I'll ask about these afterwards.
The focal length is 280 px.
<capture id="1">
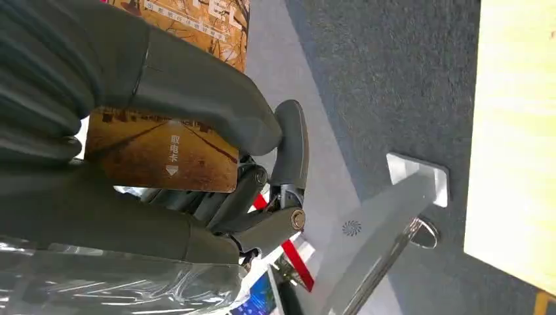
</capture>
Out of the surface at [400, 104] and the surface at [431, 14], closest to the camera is the surface at [431, 14].
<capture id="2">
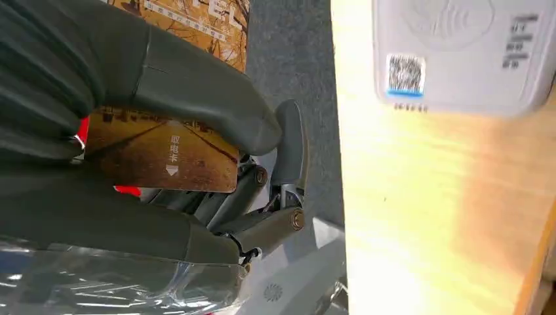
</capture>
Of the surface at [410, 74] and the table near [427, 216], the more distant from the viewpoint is the table near [427, 216].
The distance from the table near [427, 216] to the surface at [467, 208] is 0.04 m.
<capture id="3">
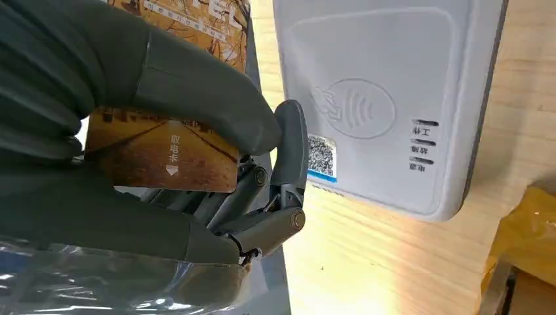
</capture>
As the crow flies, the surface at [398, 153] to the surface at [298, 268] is 0.19 m.
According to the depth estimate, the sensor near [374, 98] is 0.12 m from the camera.
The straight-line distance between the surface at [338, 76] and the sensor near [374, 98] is 0.02 m.
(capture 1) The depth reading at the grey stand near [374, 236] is 1.32 m.
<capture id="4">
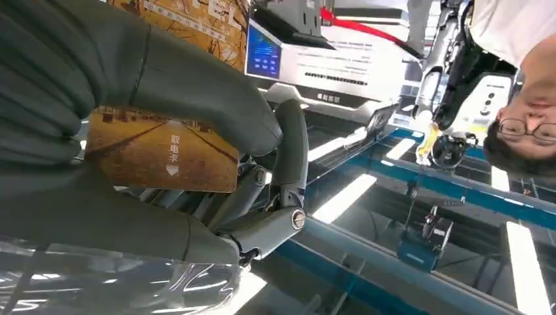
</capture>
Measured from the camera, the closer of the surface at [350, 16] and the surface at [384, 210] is the surface at [384, 210].
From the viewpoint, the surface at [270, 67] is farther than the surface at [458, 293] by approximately 5.91 m.
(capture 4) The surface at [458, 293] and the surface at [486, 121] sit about 1.32 m from each other.
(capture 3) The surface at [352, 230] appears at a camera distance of 0.20 m.
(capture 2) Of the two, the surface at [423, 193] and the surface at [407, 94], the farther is the surface at [423, 193].
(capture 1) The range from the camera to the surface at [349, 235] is 1.35 m.
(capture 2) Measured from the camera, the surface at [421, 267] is 0.29 m away.
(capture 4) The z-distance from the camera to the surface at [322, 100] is 7.78 m.
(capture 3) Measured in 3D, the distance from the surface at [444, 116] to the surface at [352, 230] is 0.12 m.
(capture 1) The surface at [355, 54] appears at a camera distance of 1.40 m.
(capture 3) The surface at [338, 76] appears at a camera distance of 0.12 m.
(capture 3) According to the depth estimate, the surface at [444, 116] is 0.10 m from the camera.
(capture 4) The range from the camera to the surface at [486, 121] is 1.65 m.
